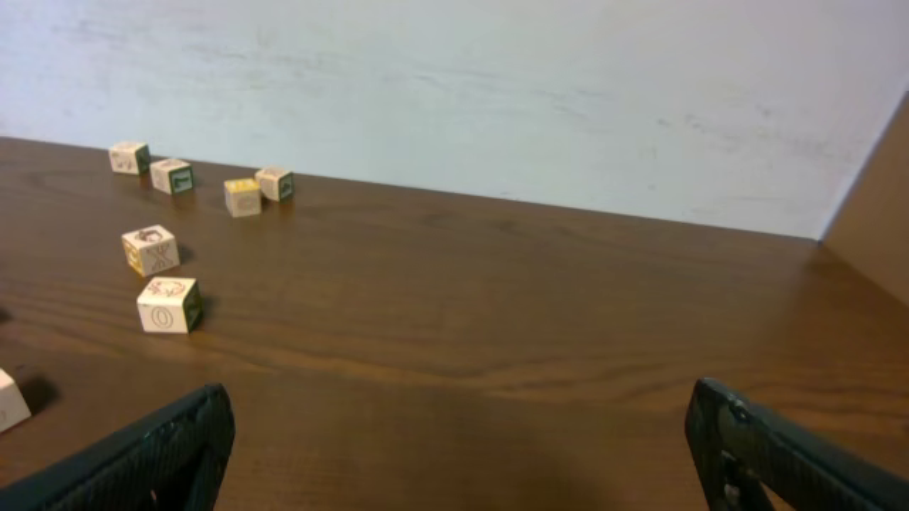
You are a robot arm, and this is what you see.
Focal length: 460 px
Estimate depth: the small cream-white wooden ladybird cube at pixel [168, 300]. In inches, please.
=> ~12.6 inches.
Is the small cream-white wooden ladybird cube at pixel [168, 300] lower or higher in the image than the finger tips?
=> Higher.
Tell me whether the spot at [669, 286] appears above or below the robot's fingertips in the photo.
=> Above.
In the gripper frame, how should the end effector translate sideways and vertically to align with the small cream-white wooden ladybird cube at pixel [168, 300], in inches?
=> 7.8 inches to the left, 3.6 inches down.
